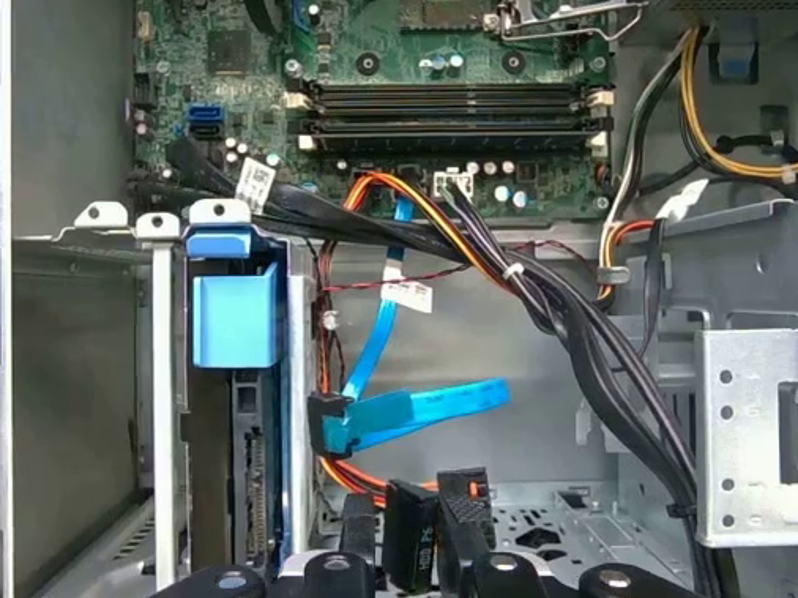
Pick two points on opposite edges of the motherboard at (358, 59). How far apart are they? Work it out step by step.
Real size ≈ 24.3 cm
Opposite edges: (136, 59), (611, 59)
Size in pixels = 611 − 136 = 475 px
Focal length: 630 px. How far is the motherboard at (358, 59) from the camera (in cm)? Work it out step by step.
Depth = focal length × real size / size in pixels = 630 × 24.3 / 475 = 32.2 cm
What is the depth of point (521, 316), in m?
0.34
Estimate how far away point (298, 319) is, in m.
0.19
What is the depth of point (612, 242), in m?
0.30
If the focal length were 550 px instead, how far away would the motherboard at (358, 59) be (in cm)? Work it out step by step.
Depth = focal length × real size / size in pixels = 550 × 24.3 / 475 = 28.1 cm
